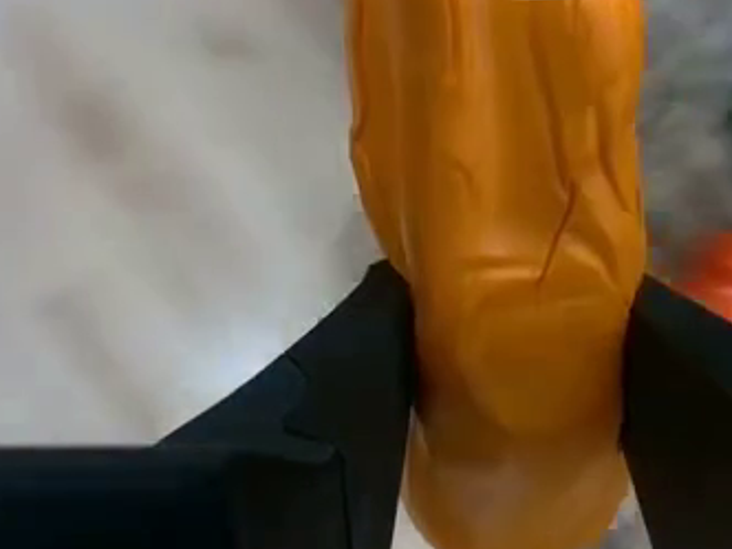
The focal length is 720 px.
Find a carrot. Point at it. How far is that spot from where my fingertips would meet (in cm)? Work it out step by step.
Where the fingertips would meet: pixel (524, 303), depth ≈ 10.9 cm
Carrot: pixel (492, 186), depth ≈ 8.8 cm
Ahead = object depth - fingertip depth = 8.8 - 10.9 = -2.1 cm
Right of the fingertips ≈ -0.6 cm
Down from the fingertips ≈ -1.8 cm
Distance = √(ahead² + right² + down²) = √((-2.1)² + (-0.6)² + (-1.8)²) = 2.8 cm
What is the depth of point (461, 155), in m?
0.087
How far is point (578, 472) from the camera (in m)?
0.098
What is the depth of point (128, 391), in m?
0.295
